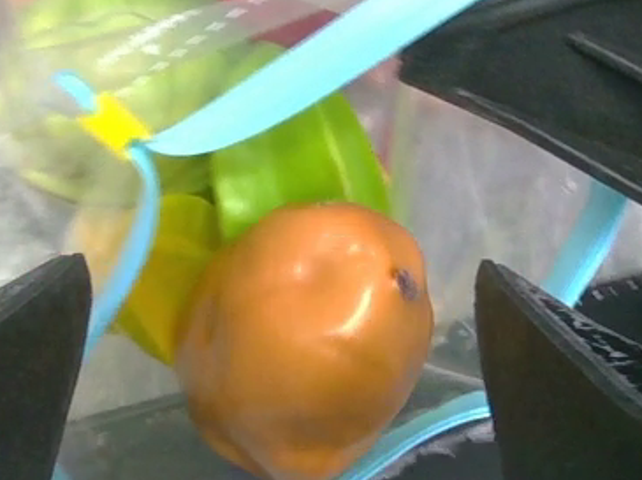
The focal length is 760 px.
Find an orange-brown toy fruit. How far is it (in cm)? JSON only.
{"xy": [306, 331], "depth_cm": 17.3}
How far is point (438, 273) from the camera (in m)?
0.480
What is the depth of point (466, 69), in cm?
16.5
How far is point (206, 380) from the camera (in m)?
0.192
